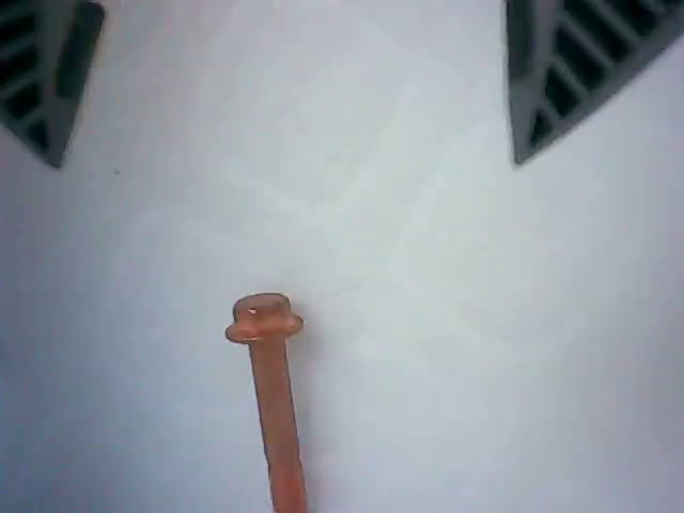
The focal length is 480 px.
Quick one: depth of the surface at (84,490)? I need it in inches.
Answer: About 8.8 inches
